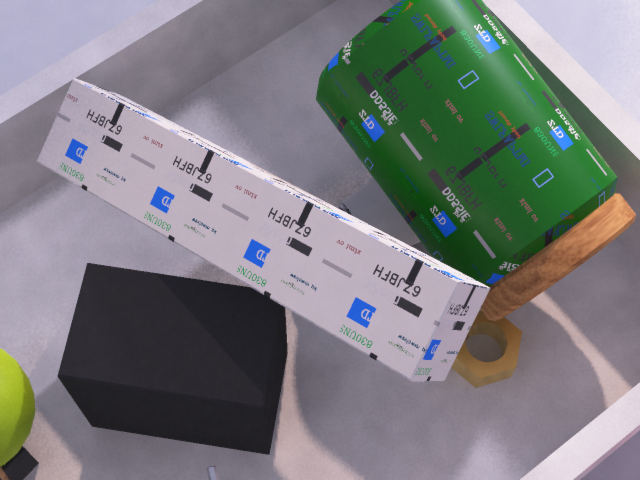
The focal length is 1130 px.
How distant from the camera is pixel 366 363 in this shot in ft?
1.835

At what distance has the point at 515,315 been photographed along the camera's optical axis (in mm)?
570

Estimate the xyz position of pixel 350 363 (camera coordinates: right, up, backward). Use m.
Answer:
(0.015, -0.061, -0.559)

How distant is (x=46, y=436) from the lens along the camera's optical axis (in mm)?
543

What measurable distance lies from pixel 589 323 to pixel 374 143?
0.516 ft

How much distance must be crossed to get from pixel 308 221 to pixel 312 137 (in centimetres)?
16.6

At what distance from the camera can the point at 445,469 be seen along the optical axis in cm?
53.8

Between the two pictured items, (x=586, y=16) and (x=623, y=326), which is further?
(x=586, y=16)

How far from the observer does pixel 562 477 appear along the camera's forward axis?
1.525 feet

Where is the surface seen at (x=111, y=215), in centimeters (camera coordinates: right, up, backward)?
(-10.9, 1.3, -59.1)

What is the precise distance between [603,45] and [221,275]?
255 millimetres

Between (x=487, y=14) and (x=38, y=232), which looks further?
(x=38, y=232)

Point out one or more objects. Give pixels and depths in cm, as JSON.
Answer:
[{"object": "box", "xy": [266, 232], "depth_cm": 45.9}]

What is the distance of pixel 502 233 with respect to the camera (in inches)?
18.73

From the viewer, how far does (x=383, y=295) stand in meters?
0.434

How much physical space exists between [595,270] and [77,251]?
0.267 metres

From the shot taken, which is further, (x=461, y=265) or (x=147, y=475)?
(x=147, y=475)

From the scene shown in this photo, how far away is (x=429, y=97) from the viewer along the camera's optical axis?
0.478m
